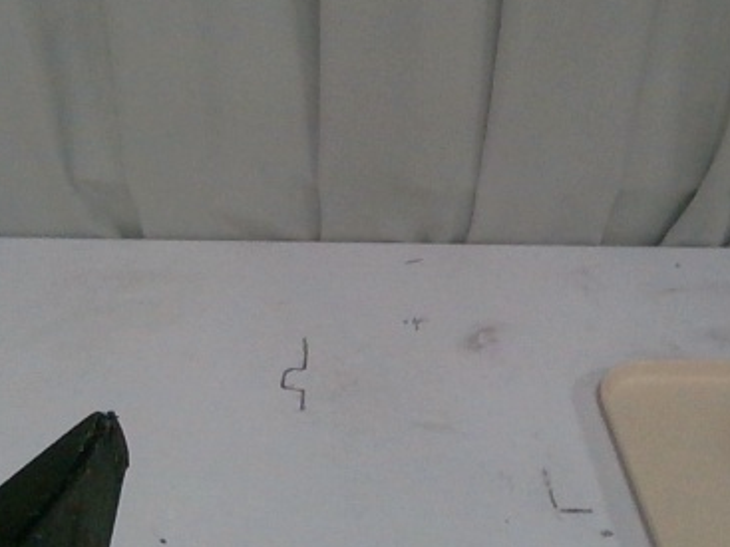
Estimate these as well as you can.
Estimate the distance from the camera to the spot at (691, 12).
0.518m, roughly.

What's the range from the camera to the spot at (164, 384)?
Maybe 0.494m.

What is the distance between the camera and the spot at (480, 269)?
Depth: 0.613m.

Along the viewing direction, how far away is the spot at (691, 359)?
Estimated at 0.522m.

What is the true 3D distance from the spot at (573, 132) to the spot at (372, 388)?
That's roughly 0.232m.

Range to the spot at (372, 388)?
Maybe 0.493m.

